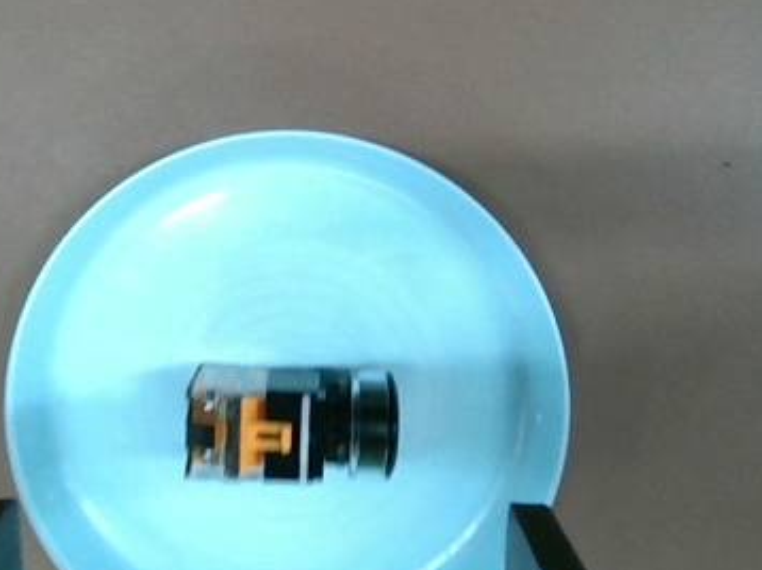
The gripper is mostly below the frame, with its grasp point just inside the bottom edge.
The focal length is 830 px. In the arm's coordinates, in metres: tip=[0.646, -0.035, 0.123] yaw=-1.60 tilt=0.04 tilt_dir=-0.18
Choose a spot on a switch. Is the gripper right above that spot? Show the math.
Switch: at (288, 430)
Where the gripper would land: (280, 427)
Error right in the picture ~ 0.003 m
Error up in the picture ~ -0.001 m
Picture right, in the arm's axes = (cos(yaw), sin(yaw)) = (cos(-1.60), sin(-1.60)) = (-0.029, -1.000)
Picture up, in the arm's axes = (-sin(yaw), cos(yaw)) = (1.000, -0.029)
Move = error right * picture right + error up * picture up = 0.003 * (-0.029, -1.000) + (-0.001) * (1.000, -0.029) = (-0.001, -0.003) m
Target = tip + move = (0.646, -0.035) + (-0.001, -0.003) = (0.645, -0.038) m
Length of the move = sqrt((-0.001)**2 + (-0.003)**2) = 0.003 m
Lined up (within 0.02 m)? 0.003 < 0.02, so yes
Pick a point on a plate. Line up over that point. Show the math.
Plate: at (288, 252)
Where the gripper would land: (280, 427)
Error right in the picture ~ 0.002 m
Error up in the picture ~ 0.052 m
Picture right, in the arm's axes = (cos(yaw), sin(yaw)) = (cos(-1.60), sin(-1.60)) = (-0.029, -1.000)
Picture up, in the arm's axes = (-sin(yaw), cos(yaw)) = (1.000, -0.029)
Move = error right * picture right + error up * picture up = 0.002 * (-0.029, -1.000) + 0.052 * (1.000, -0.029) = (0.052, -0.004) m
Target = tip + move = (0.646, -0.035) + (0.052, -0.004) = (0.698, -0.039) m
Length of the move = sqrt(0.052**2 + (-0.004)**2) = 0.052 m
Lined up before moving (within 0.02 m)? 0.052 >= 0.02, so no
